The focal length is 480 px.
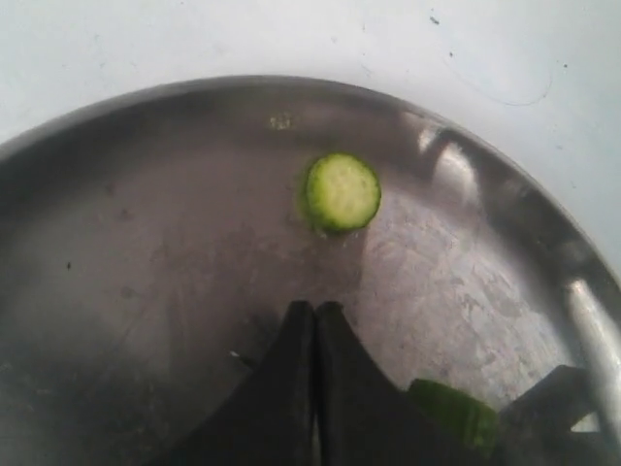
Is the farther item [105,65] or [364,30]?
[364,30]

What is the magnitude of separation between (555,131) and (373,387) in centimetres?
16.7

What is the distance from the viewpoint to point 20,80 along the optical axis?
4.79 inches

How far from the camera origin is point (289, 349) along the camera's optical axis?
92 millimetres

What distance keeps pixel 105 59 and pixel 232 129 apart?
38mm

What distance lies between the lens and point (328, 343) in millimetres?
94

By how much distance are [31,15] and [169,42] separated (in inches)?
1.39

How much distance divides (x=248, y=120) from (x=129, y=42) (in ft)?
0.129

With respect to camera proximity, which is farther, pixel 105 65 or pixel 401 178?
pixel 401 178

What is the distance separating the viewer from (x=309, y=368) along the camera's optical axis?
86 mm

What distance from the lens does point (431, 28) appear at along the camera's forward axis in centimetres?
19.1

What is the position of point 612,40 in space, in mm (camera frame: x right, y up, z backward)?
(154, 87, -244)

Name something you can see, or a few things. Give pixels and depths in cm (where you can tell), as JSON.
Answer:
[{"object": "slice", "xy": [341, 191], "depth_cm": 14.2}, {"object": "vegetable", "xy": [456, 413]}]

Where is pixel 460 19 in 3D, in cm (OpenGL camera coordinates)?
(6.3, 7.9, -20.0)

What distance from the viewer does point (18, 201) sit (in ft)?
0.374

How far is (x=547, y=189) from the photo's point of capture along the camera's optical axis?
0.622 ft

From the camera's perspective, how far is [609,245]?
0.638 feet

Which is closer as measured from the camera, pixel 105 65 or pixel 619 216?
pixel 105 65
